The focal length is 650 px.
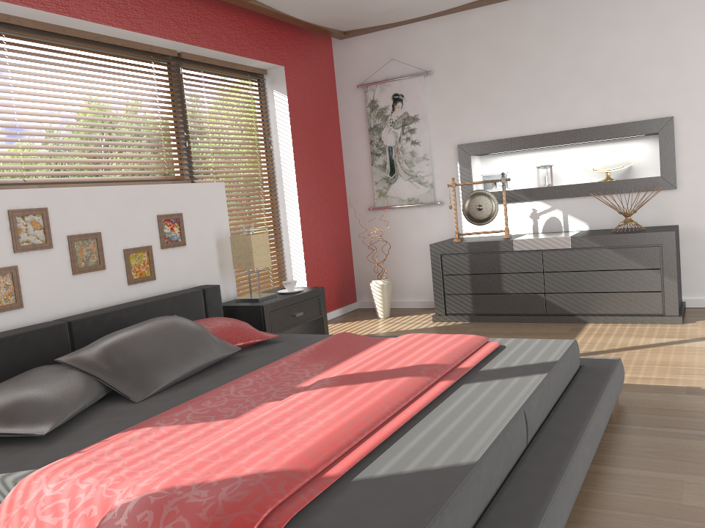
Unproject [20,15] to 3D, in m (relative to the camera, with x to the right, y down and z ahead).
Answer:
(-1.70, -1.27, 3.33)

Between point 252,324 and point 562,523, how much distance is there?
2.56 m

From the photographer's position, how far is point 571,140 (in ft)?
16.1

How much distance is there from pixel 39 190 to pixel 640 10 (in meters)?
4.09

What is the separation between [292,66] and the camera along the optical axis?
525 centimetres

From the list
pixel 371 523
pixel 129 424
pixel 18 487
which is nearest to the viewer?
pixel 371 523

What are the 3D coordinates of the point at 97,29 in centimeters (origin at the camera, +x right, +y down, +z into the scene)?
(-145, -133, 370)

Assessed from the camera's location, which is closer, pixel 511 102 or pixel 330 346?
pixel 330 346

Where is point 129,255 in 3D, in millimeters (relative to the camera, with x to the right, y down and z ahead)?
(-1230, -44, 3588)

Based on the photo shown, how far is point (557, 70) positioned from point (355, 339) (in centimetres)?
300

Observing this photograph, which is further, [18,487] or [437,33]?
[437,33]

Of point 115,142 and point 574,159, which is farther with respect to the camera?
point 574,159

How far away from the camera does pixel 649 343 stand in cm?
380

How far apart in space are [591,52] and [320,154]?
2.26m

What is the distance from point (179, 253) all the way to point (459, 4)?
2.79 m

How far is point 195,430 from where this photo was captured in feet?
6.62

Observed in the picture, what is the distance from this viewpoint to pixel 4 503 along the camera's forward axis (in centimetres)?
174

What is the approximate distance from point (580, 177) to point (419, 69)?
1.60 metres

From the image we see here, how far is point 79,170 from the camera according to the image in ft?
12.3

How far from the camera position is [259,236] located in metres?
4.13

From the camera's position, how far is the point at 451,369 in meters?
2.45

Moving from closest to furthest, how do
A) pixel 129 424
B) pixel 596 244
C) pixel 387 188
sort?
pixel 129 424 → pixel 596 244 → pixel 387 188

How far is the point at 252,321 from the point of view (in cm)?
397
